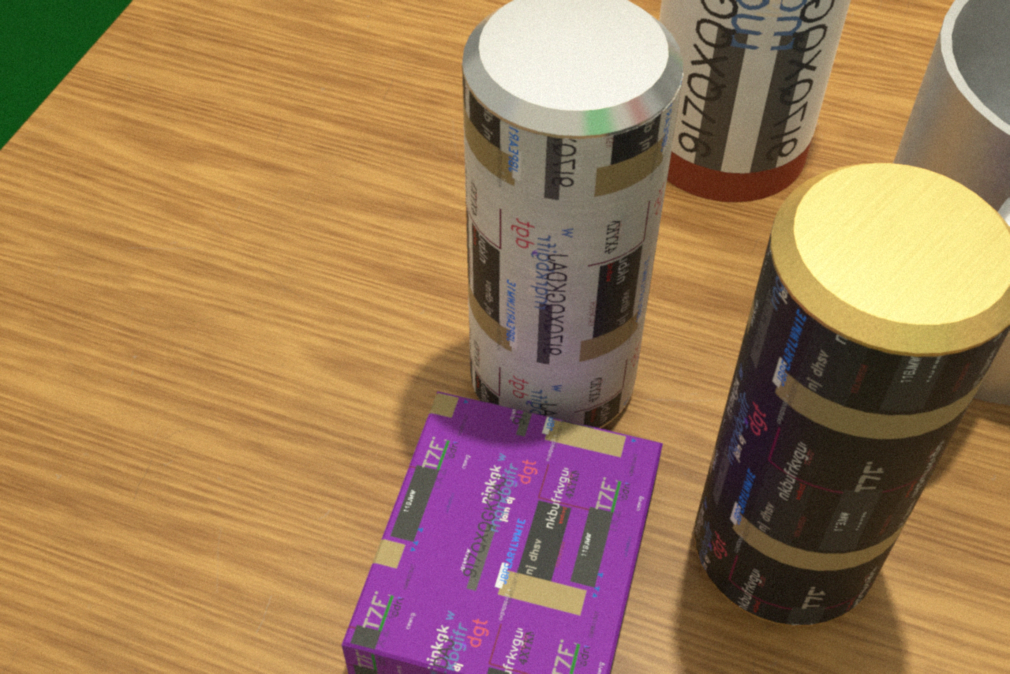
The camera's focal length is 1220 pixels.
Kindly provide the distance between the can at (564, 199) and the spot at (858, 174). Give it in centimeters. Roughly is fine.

7 cm

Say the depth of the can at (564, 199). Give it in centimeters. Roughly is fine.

29 cm

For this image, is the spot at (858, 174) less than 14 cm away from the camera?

nope

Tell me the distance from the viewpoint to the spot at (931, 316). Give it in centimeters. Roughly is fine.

24 cm

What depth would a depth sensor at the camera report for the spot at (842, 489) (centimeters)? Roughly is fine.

28 cm

